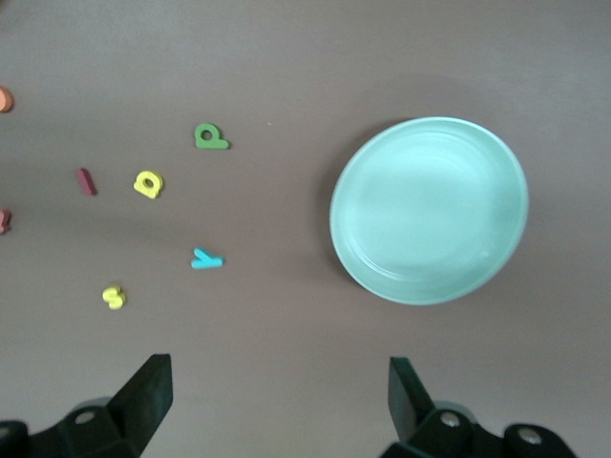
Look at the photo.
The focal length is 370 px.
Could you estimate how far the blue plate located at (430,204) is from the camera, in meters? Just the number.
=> 0.391
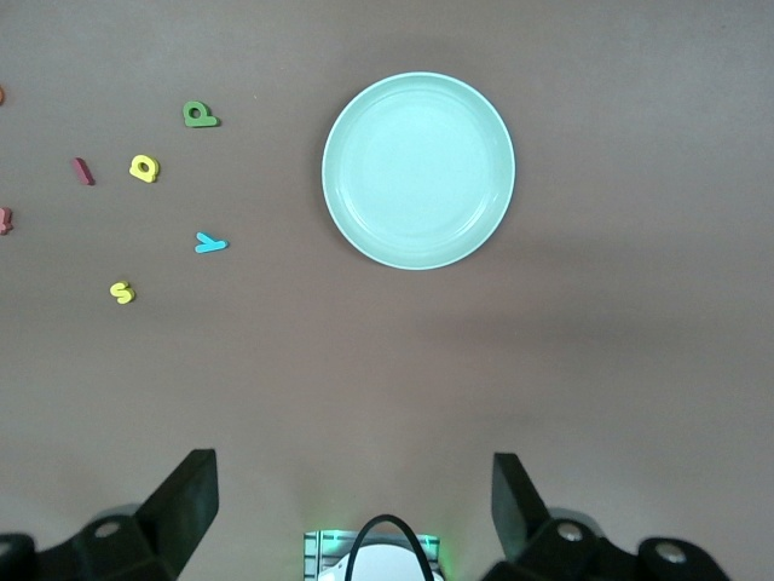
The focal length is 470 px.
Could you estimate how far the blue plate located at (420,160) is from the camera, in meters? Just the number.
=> 0.495
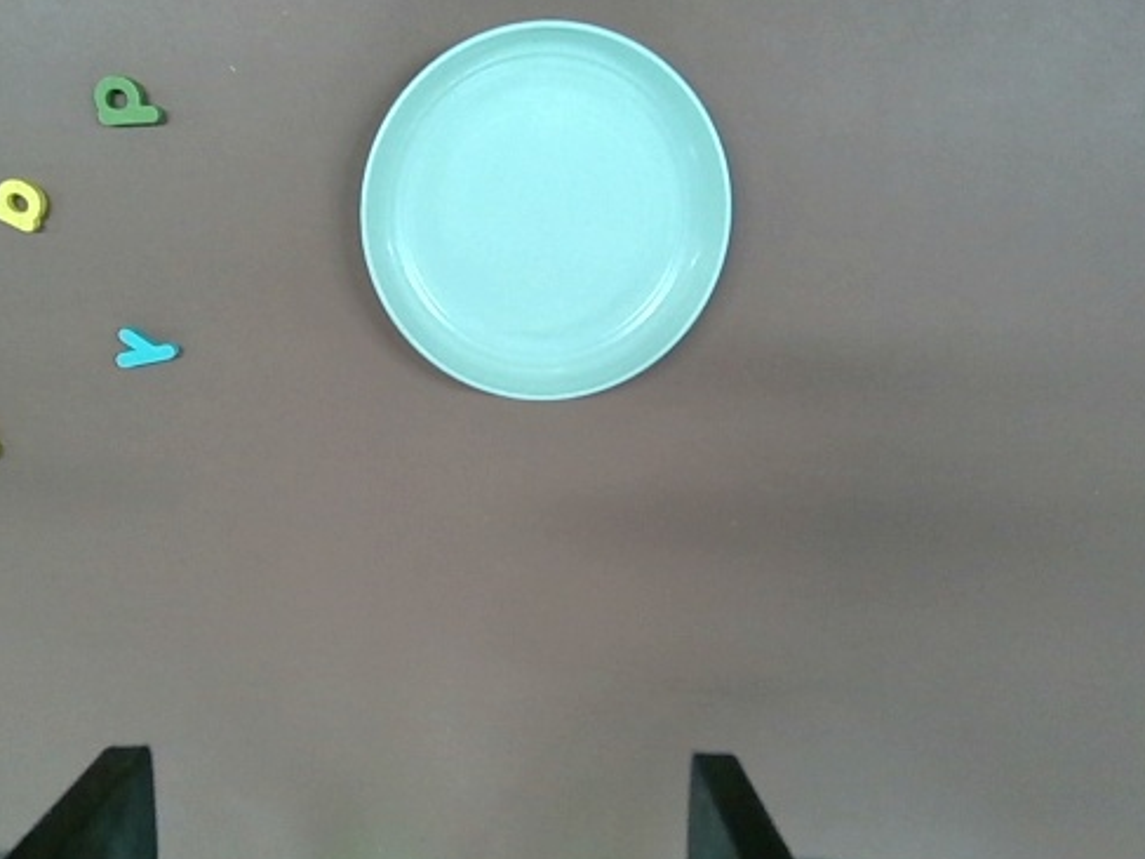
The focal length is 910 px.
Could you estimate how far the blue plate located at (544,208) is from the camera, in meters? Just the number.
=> 0.505
